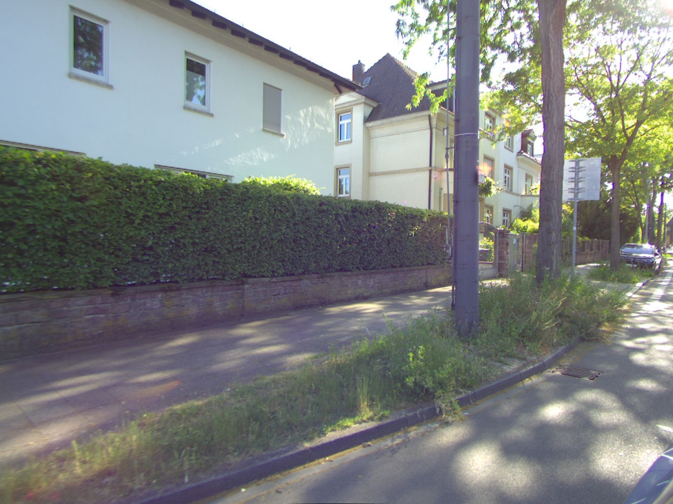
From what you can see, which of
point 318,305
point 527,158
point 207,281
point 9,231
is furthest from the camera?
point 527,158

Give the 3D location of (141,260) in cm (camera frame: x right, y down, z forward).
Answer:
(-259, 11, 558)

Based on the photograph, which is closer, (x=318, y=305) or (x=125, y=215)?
(x=125, y=215)

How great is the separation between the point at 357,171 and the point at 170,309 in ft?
65.4

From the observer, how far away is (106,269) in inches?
204

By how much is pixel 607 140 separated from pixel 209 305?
17599 millimetres

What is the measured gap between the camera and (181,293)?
5.97 meters

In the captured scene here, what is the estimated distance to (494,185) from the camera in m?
28.8

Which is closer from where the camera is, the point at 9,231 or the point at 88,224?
the point at 9,231

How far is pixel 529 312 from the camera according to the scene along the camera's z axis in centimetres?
652

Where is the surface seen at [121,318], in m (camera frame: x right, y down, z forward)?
(-2.74, 0.82, 5.34)

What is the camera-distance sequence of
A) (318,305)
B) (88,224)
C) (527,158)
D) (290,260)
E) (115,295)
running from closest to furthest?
(88,224) → (115,295) → (290,260) → (318,305) → (527,158)

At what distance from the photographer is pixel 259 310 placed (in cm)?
704

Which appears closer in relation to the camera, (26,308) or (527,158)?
(26,308)

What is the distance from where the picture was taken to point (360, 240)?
915 centimetres

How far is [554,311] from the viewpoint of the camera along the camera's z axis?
6.98 metres

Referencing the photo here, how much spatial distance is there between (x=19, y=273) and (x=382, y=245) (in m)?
6.77

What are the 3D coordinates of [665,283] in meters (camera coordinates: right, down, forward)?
(13.06, 1.19, 16.50)

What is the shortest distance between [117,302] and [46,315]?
2.52 feet

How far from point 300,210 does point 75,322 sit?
12.8 feet

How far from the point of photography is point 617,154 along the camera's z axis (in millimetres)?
18048

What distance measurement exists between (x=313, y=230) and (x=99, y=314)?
3824mm

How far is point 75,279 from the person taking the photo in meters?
4.95
